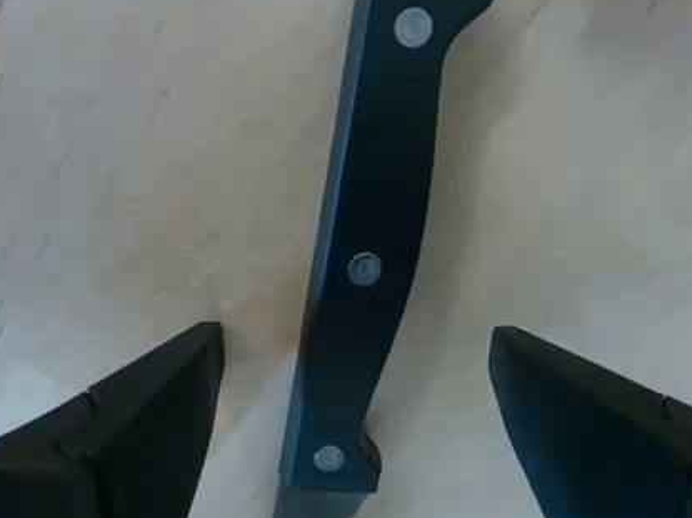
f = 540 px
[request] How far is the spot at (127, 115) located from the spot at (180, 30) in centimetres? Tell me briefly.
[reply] The 3D distance between the spot at (127, 115) and the spot at (180, 30) comes to 1.6 centimetres.
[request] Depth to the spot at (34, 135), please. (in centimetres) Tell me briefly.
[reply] From the viewpoint of this photo, the spot at (34, 135) is 8.6 centimetres away.
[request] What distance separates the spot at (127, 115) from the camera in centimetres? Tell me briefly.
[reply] The spot at (127, 115) has a depth from the camera of 8.7 centimetres.
